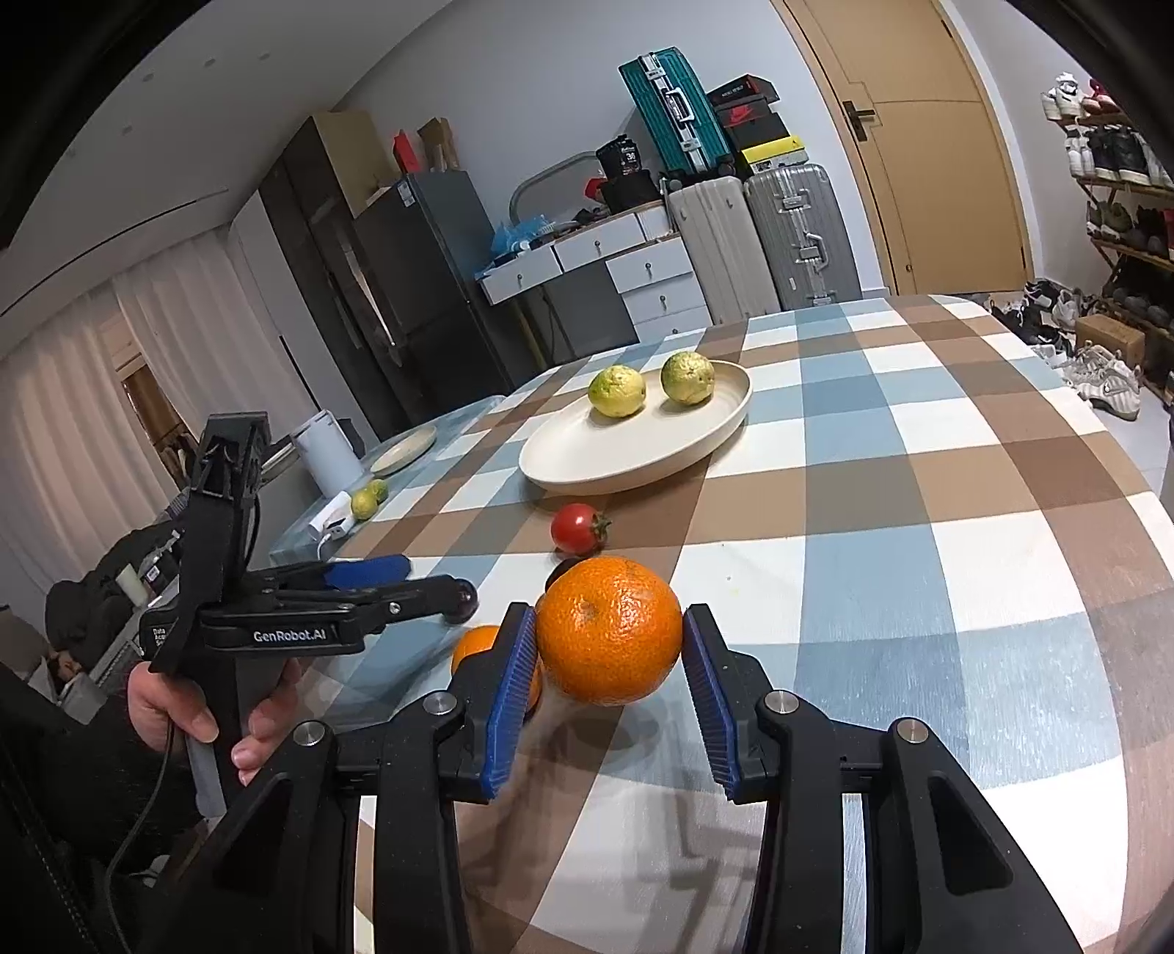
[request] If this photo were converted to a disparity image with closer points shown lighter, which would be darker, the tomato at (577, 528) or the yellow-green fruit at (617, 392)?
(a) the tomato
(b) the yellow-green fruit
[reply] b
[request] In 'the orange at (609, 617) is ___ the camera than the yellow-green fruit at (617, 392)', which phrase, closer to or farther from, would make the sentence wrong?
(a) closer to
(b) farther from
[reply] b
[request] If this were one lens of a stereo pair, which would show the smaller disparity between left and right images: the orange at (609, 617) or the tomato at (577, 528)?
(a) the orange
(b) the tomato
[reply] b
